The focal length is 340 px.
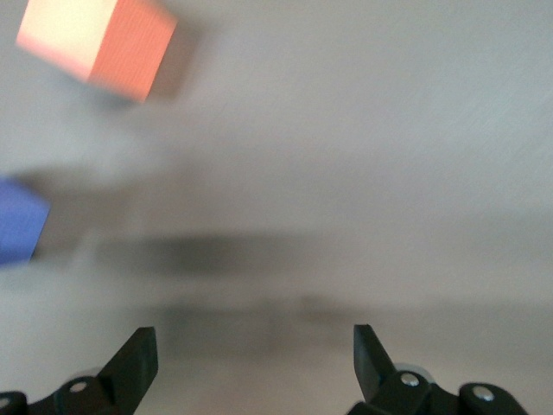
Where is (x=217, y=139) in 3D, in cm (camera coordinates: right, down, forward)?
(-4.6, -5.2, 25.2)

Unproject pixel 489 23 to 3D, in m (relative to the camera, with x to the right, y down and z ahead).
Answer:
(0.129, -0.113, 0.203)

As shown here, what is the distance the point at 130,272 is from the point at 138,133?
11.5cm

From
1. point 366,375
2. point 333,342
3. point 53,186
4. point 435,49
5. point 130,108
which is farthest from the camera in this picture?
point 53,186

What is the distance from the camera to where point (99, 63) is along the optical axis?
21.0 centimetres

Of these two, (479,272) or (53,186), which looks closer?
(479,272)

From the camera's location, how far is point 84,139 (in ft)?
0.921

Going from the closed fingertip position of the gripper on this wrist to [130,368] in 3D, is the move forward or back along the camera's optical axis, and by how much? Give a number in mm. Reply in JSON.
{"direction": "back", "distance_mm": 43}

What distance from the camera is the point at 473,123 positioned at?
20.9cm

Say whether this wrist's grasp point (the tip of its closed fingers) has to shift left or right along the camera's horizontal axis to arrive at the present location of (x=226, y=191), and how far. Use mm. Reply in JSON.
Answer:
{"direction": "left", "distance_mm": 28}

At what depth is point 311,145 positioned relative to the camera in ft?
0.770

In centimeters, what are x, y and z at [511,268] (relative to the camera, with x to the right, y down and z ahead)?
(14.7, 3.8, 21.0)

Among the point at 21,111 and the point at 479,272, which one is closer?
the point at 479,272

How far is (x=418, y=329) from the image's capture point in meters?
0.226

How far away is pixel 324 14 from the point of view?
0.226m

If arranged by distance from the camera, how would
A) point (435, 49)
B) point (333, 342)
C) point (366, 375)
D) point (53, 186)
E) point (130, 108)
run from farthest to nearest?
1. point (53, 186)
2. point (130, 108)
3. point (333, 342)
4. point (435, 49)
5. point (366, 375)

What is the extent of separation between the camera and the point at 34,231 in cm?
28.4

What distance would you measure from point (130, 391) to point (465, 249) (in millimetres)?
203

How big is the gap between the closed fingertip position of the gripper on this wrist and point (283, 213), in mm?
98

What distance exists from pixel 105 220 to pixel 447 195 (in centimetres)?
26.4

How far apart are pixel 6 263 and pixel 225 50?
0.248m

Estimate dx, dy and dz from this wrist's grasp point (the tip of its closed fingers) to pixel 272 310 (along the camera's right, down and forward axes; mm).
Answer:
(6, 17, 87)

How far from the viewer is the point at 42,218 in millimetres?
287

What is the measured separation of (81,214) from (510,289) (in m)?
0.329

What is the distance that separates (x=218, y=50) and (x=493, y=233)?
22.8 centimetres

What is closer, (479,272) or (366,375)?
(366,375)

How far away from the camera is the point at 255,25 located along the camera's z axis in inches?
9.39
